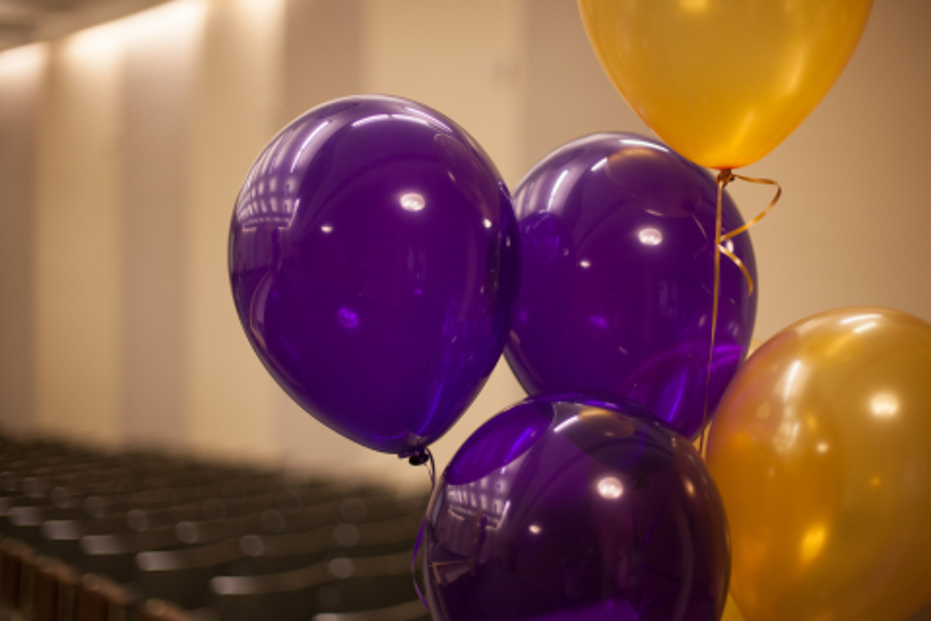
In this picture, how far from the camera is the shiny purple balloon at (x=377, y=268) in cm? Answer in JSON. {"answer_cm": 106}
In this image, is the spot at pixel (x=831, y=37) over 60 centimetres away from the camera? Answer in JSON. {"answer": true}
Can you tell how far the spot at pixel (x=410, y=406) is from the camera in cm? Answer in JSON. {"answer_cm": 111}
